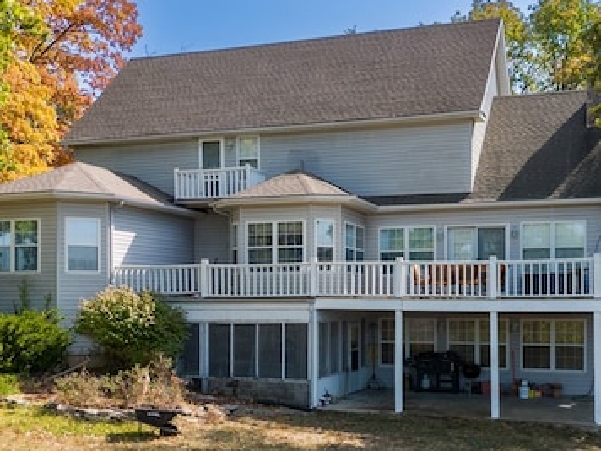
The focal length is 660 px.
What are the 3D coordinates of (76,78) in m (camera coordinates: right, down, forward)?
(-8.58, -5.60, 27.52)

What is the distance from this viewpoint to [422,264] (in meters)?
14.6

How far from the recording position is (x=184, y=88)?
73.8ft

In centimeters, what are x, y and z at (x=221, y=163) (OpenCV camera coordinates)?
(-224, -177, 1997)

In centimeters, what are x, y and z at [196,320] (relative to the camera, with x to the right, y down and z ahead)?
(-247, 230, 1614)

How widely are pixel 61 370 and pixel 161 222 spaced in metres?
5.11

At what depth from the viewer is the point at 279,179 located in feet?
57.9

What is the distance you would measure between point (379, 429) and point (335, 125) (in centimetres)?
914

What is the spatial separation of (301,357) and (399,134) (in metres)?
6.98

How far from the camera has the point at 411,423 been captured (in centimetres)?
1310

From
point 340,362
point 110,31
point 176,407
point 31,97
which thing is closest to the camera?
point 176,407

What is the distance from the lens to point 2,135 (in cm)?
1237

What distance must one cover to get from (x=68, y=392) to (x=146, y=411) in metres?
2.58

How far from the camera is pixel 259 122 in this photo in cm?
1973

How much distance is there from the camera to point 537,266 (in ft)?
49.9

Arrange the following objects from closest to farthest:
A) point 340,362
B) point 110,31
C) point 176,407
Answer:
point 176,407 → point 340,362 → point 110,31

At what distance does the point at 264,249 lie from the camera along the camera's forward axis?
17.5 m

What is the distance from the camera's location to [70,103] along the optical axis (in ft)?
86.8

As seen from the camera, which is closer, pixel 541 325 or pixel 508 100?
pixel 541 325

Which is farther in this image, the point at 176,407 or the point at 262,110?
the point at 262,110

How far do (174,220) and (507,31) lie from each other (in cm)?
1978

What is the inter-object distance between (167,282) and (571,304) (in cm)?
955

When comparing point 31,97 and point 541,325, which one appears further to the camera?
point 31,97
